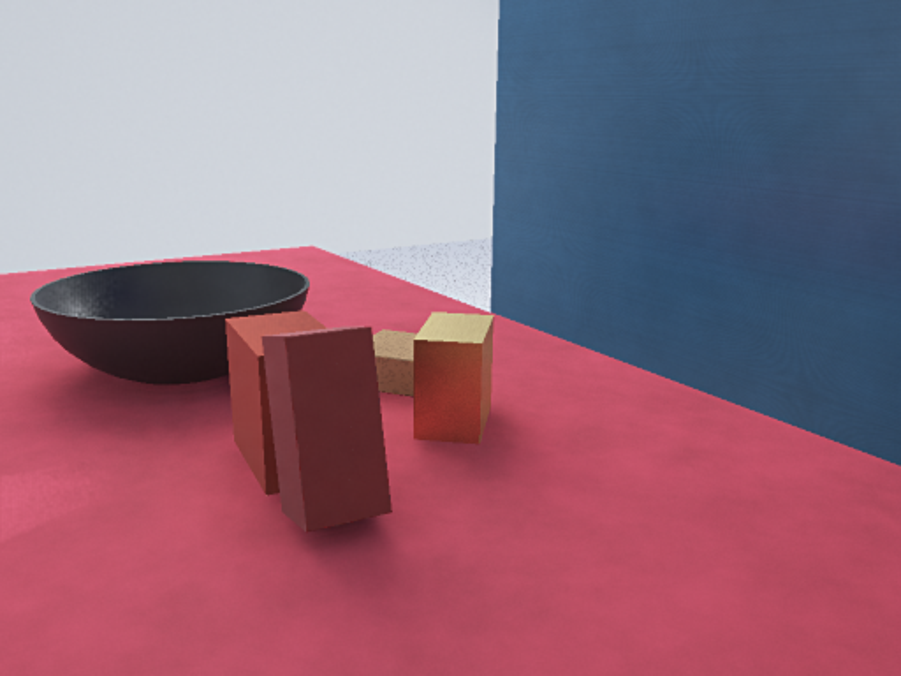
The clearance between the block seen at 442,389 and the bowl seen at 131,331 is 11 cm.
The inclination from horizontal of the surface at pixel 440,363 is 90 degrees.
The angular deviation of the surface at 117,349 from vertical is 29 degrees.
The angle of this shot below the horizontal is 17 degrees.
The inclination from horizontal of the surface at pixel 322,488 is 75 degrees.
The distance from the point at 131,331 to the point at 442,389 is 21 cm.
